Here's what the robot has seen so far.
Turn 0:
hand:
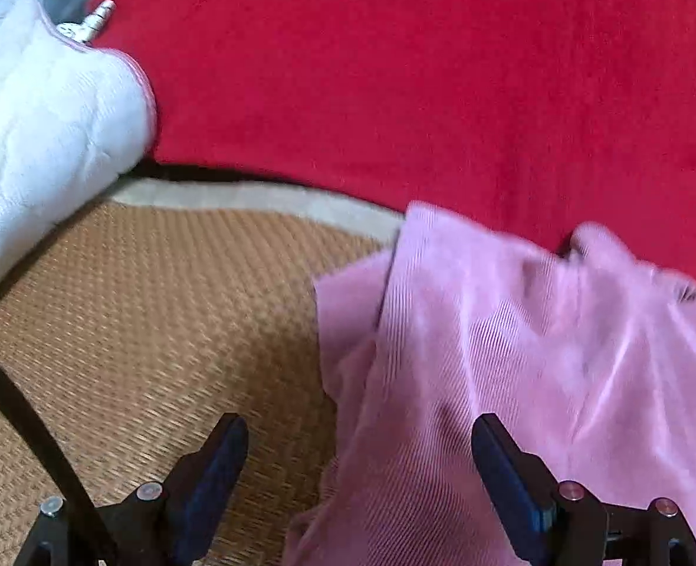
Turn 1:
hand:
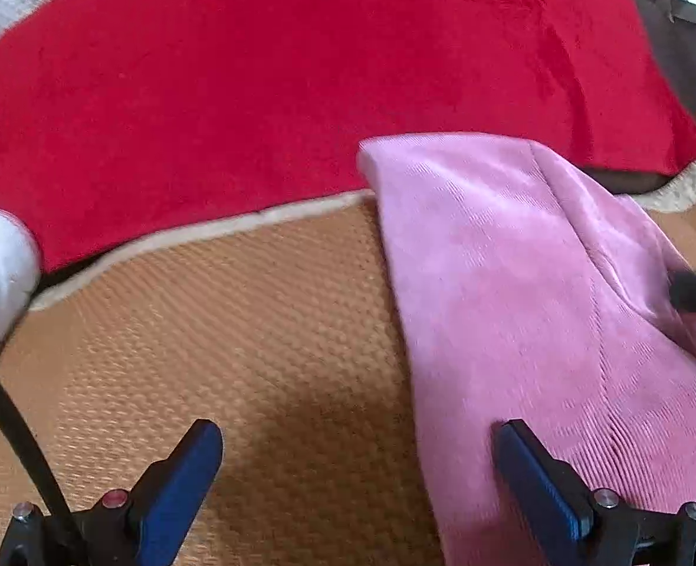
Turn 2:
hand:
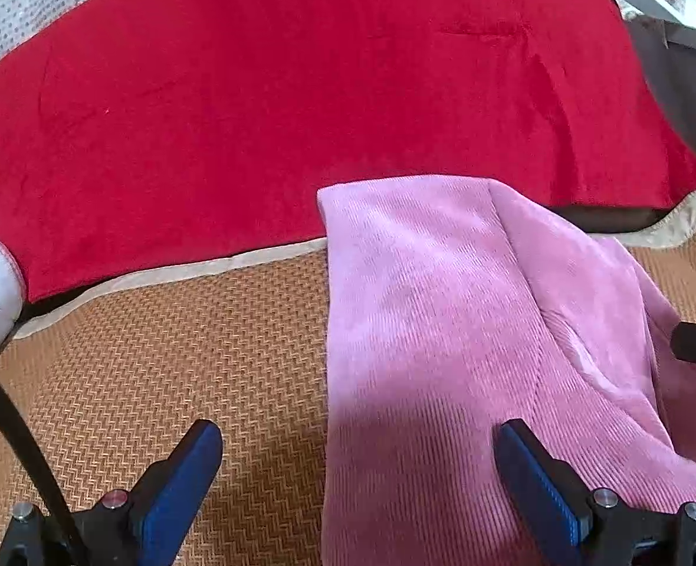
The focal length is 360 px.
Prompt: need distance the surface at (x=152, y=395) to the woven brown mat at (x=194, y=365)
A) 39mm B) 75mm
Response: A

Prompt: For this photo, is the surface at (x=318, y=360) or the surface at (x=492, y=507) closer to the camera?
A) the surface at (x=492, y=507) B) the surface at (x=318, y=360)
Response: A

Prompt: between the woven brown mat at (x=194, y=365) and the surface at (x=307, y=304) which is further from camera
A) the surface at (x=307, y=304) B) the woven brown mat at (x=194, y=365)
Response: A

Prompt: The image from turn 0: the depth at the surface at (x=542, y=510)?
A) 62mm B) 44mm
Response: A

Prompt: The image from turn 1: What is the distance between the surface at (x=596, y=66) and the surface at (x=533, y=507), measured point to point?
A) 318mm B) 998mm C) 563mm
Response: C

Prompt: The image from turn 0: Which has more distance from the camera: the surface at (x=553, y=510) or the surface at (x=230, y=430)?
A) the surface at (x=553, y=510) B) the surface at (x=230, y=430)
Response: B

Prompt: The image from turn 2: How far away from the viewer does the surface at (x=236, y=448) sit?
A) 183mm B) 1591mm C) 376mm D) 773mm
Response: A

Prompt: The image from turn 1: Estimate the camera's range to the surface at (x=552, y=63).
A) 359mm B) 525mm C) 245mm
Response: A

